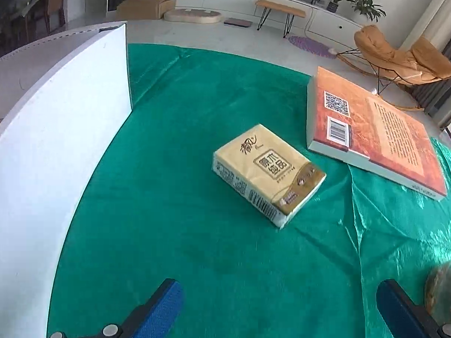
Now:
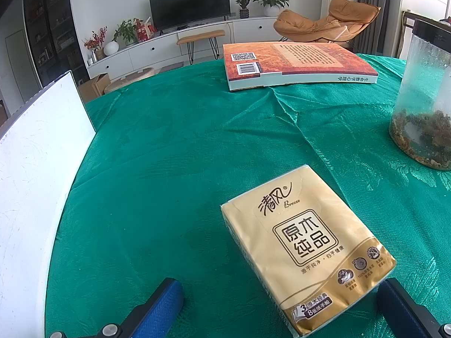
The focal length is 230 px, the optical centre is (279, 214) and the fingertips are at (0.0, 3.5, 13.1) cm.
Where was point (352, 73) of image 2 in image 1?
[427, 186]
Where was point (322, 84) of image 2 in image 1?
[396, 184]
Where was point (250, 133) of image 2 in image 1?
[312, 243]
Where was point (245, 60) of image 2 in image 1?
[338, 113]
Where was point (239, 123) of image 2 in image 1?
[306, 218]
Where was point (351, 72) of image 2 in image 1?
[427, 185]
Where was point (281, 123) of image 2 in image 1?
[346, 240]
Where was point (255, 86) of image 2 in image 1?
[336, 157]
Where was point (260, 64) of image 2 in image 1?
[352, 132]
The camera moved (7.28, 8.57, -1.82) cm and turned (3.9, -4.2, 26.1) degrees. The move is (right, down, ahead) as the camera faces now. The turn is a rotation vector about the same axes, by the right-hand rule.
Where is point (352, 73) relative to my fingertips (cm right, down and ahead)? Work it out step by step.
Match in image 1: (427, 186)
Lens distortion: too large to triangulate
Depth by eye ≈ 24.7 cm
Right of the camera ≈ 9.5 cm
Down from the camera ≈ -18.4 cm
From the fingertips = (right, down, depth) - fingertips = (9.5, -18.4, 24.7) - (0.0, 3.5, 13.1) = (9.5, -21.9, 11.6) cm
Would closing now pinch that exact spot? no
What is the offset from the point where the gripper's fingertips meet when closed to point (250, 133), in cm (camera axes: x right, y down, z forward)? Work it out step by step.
Match in image 1: (312, 243)
Lens distortion: small
Without the rotation = (312, 243) rotated by (-3.9, 4.2, -26.1) degrees = (342, 237)
Parallax in y = 237 - 133 = 104 px
Pixels from centre = 237 - 214 = 23 px
Depth = (focal length · move down - pixels from centre · move ahead) / parallax = (230 · 8.57 - 23 · (-1.82)) / 104 = (1971.1 - (-41.86)) / 104 = 2012.96 / 104 = 19.4 cm
Right of the camera ≈ -2.6 cm
Down from the camera ≈ -7.1 cm
From the fingertips = (right, down, depth) - fingertips = (-2.6, -7.1, 19.4) - (0.0, 3.5, 13.1) = (-2.6, -10.6, 6.3) cm
Would closing now pinch that exact spot? no
